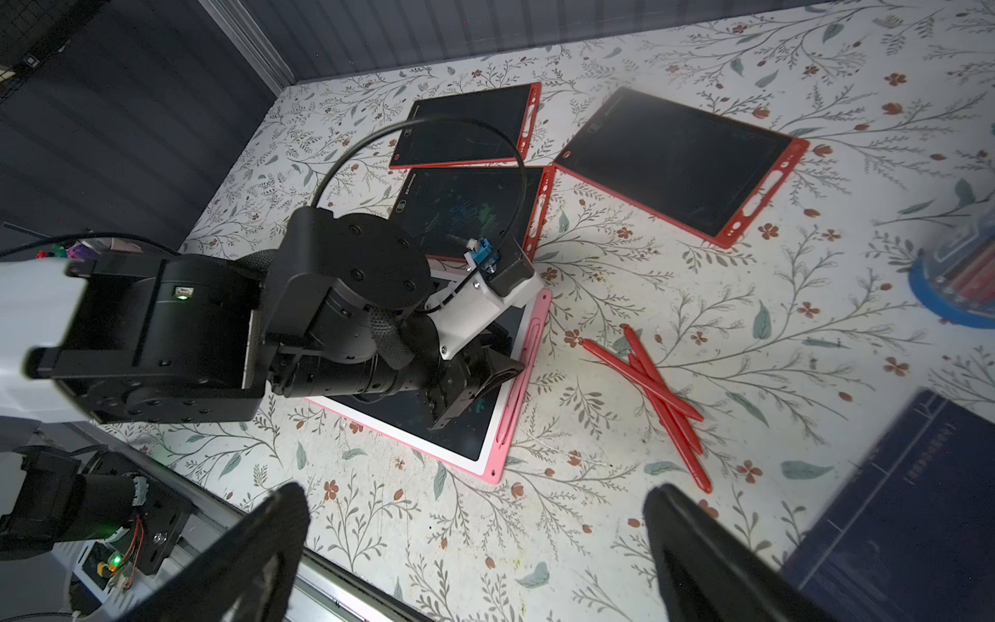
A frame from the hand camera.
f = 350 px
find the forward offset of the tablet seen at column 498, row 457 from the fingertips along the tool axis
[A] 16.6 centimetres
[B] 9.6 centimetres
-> [A]
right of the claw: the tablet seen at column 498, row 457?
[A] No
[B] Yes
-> [B]
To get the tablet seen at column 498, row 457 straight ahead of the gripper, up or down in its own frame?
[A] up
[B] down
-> [B]
